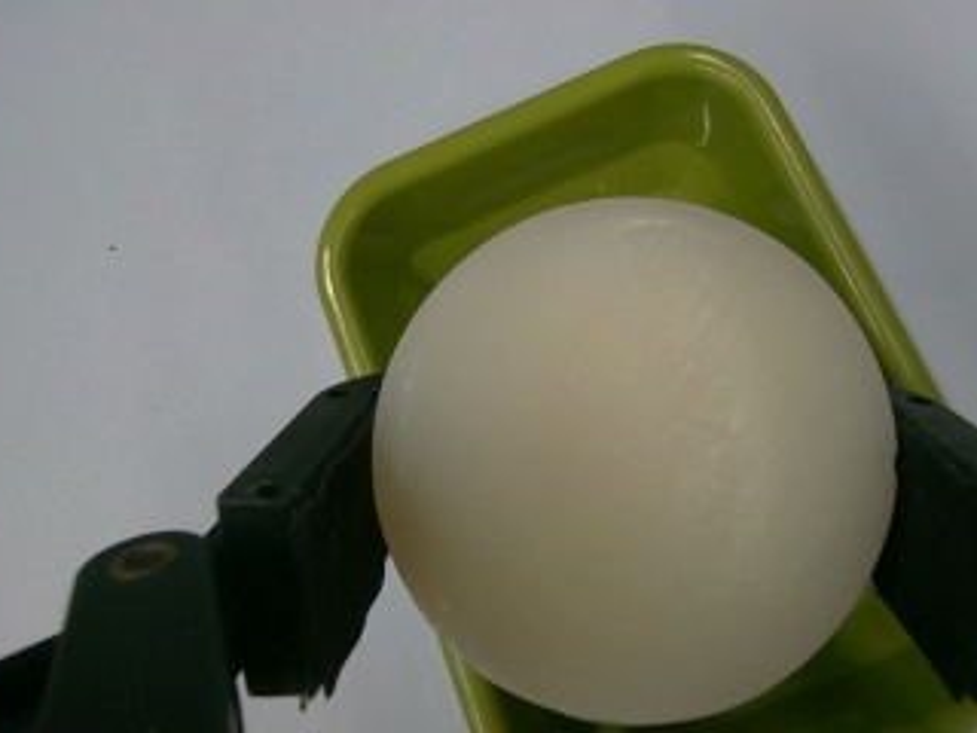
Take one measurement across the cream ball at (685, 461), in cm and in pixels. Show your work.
Physical size ≈ 6.3 cm
Opposite edges: (374, 461), (893, 461)
Size in pixels = 893 - 374 = 519 px
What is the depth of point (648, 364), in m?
0.072
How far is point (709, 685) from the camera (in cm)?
7.4
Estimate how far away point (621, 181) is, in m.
0.144
